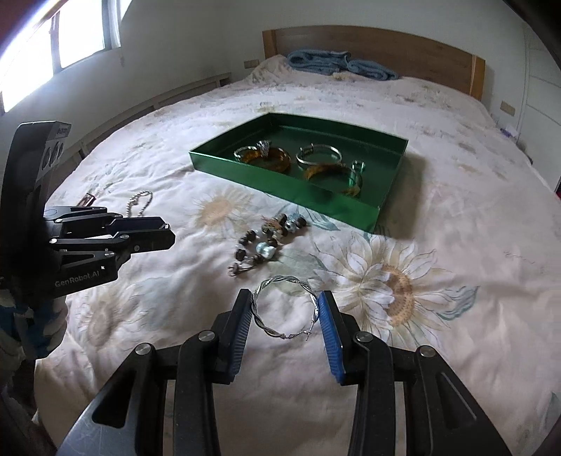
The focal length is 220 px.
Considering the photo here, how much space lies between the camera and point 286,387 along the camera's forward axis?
12.1 cm

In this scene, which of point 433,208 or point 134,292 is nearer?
point 134,292

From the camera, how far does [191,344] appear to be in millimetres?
66

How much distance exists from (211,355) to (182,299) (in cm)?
12.3

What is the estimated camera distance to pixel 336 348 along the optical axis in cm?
7.4

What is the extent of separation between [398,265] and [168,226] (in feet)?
0.690

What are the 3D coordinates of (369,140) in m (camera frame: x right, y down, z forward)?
(0.151, -0.178, 0.340)

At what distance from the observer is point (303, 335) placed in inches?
5.77

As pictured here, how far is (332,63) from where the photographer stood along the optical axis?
3.434 ft

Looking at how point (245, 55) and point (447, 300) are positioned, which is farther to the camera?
point (245, 55)

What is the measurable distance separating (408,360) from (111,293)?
0.876 feet

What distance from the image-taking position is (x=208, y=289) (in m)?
0.177

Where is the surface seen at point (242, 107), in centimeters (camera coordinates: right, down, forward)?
(-14.5, -44.5, 62.3)

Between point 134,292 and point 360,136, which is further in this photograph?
point 360,136

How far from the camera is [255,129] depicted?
40.8 centimetres

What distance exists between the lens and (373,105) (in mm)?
584

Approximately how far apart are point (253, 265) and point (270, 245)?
25 millimetres
